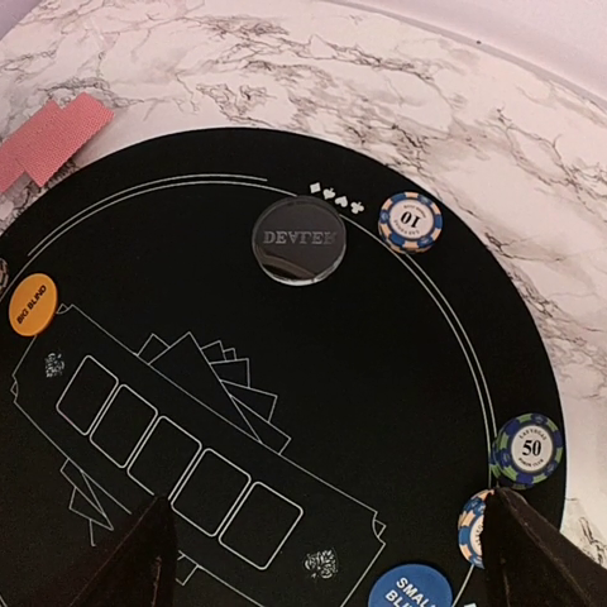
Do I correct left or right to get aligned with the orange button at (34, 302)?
Left

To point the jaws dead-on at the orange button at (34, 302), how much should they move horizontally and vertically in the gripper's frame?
Left 217 mm; down 35 mm

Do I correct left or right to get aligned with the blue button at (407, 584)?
Right

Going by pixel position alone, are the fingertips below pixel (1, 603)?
No

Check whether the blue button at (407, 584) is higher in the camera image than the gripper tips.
No

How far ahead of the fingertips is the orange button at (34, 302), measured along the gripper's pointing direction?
Approx. 187 mm

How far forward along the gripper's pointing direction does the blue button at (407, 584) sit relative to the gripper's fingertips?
Approx. 56 mm

